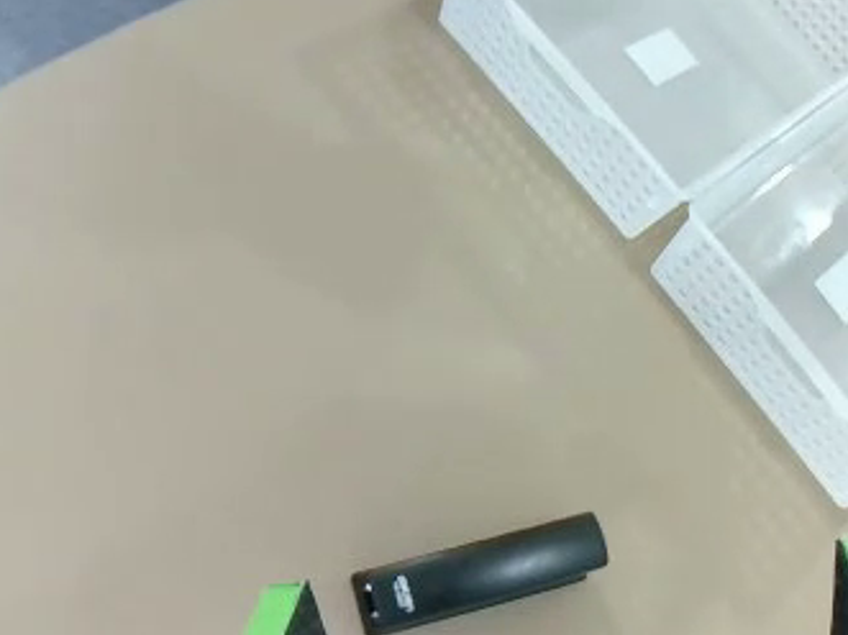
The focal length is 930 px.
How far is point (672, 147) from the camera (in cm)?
60.7
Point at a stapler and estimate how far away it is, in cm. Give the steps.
Position in the image: (477, 574)
Endpoints: (360, 607), (605, 542)
Span in the image = sqrt((605 - 360)^2 + (607 - 542)^2) = 253 px
True span ≈ 11.9 cm
Distance from the camera = focal length * true span / span in the image = 930 * 11.9 / 253 = 43.7 cm
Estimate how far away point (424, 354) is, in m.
0.497
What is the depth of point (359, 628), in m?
0.430
